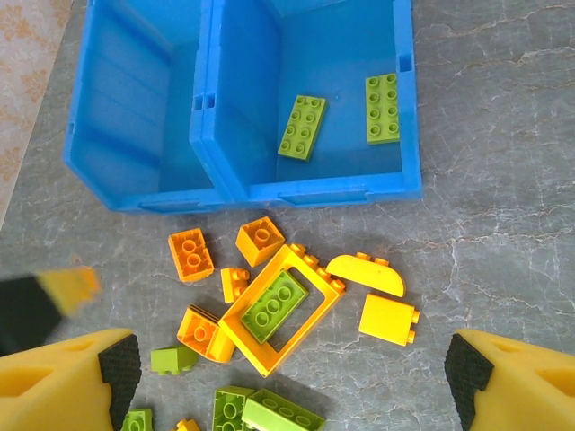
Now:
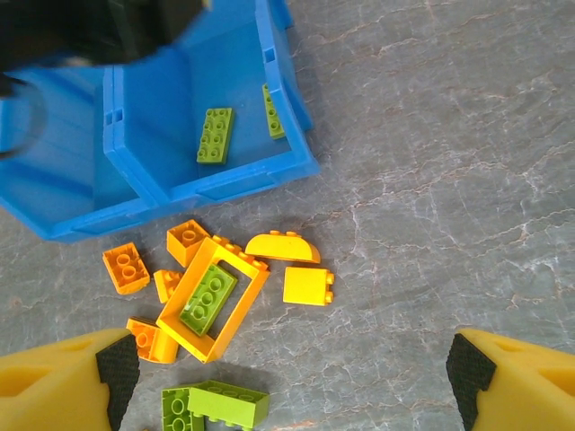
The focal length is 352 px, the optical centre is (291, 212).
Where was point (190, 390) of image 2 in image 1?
[246, 400]
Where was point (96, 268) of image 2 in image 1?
[157, 244]
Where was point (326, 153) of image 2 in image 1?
[431, 172]
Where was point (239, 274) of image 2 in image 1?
[310, 286]
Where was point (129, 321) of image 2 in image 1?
[188, 311]
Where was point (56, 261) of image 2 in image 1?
[117, 227]
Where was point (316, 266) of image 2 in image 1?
[402, 300]
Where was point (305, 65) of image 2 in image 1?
[421, 59]
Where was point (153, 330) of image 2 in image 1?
[212, 327]
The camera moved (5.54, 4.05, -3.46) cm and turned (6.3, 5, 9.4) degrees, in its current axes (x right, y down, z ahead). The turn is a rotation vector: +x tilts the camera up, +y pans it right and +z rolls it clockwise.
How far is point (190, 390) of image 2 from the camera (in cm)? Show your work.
Match in image 1: (246, 400)
Lens distortion: small
Corrected for the turn = (246, 400) rotated by (-6.3, -5, -9.4) degrees = (248, 464)
Disparity in y = 464 − 390 = 74 px
Pixels from centre = 464 − 212 = 252 px
Depth = (focal length × move down − pixels from centre × move ahead) / disparity = (352 × 4.05 − 252 × (-3.46)) / 74 = (1425.6 − (-871.92)) / 74 = 2297.52 / 74 = 31.0 cm
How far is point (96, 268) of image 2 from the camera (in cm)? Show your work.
Match in image 1: (157, 244)
Lens distortion: small
Corrected for the turn = (157, 244) rotated by (-6.3, -5, -9.4) degrees = (128, 311)
Disparity in y = 311 − 268 = 43 px
Pixels from centre = 311 − 212 = 99 px
Depth = (focal length × move down − pixels from centre × move ahead) / disparity = (352 × 4.05 − 99 × (-3.46)) / 43 = (1425.6 − (-342.54)) / 43 = 1768.14 / 43 = 41.1 cm
